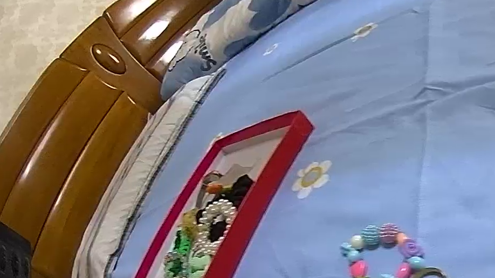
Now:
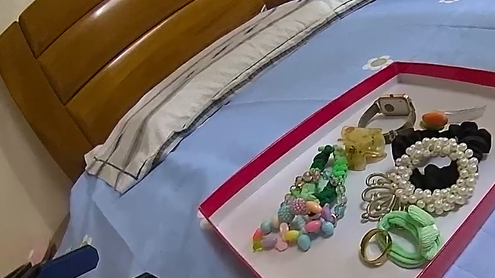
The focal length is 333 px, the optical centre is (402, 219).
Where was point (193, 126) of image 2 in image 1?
[121, 244]
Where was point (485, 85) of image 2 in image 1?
[266, 132]
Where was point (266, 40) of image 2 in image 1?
[150, 151]
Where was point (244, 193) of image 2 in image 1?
out of view
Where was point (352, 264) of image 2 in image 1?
out of view
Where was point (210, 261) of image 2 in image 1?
out of view
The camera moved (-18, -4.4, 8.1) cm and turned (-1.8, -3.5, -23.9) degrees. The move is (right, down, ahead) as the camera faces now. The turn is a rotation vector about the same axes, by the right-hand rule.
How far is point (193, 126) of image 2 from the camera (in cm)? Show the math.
In image 1: (121, 244)
Lens distortion: too large to triangulate
Estimated depth ≈ 48.2 cm
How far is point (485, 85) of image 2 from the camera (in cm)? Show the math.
In image 1: (266, 132)
Lens distortion: too large to triangulate
Estimated depth ≈ 32.6 cm
